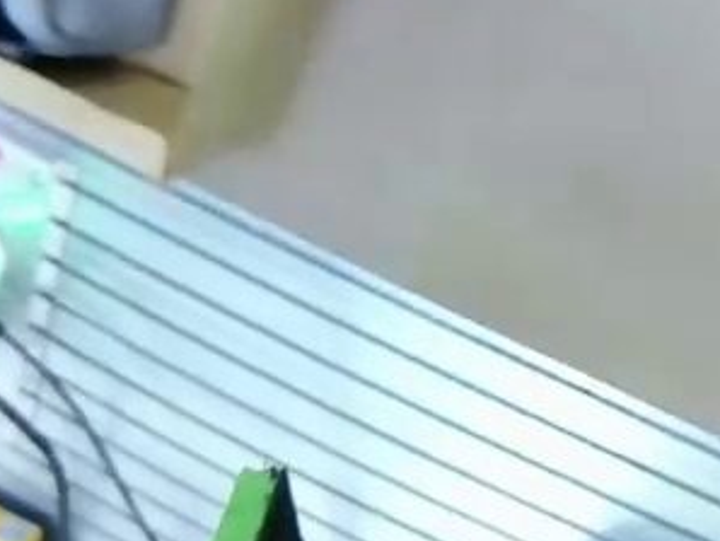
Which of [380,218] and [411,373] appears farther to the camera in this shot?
[411,373]

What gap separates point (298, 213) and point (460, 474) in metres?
0.256

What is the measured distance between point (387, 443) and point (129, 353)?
0.616ft

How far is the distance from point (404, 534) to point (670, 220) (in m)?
0.341

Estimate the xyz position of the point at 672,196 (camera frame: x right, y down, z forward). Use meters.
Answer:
(0.115, -0.027, 0.311)

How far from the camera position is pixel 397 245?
353mm

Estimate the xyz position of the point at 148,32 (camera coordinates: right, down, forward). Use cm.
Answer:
(-8.5, -9.2, 33.3)

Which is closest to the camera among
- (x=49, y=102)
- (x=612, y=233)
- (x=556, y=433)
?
(x=49, y=102)

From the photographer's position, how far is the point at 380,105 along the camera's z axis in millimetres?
334

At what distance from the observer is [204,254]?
547 mm

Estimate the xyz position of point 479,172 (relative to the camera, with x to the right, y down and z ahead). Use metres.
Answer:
(0.045, -0.037, 0.331)

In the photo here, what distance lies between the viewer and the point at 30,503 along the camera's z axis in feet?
2.211

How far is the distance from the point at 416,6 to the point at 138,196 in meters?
0.287

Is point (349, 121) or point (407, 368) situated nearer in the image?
point (349, 121)

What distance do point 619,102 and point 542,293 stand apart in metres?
0.082

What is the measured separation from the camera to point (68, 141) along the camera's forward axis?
0.551m

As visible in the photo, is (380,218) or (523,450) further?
(523,450)

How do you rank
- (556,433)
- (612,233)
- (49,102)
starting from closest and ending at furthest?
(49,102) → (612,233) → (556,433)

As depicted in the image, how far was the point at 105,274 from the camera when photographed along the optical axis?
1.888ft

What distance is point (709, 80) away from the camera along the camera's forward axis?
0.958 feet

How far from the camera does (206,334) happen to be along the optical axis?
0.567m

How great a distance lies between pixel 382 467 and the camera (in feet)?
1.846

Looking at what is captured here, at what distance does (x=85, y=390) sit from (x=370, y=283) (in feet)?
0.792
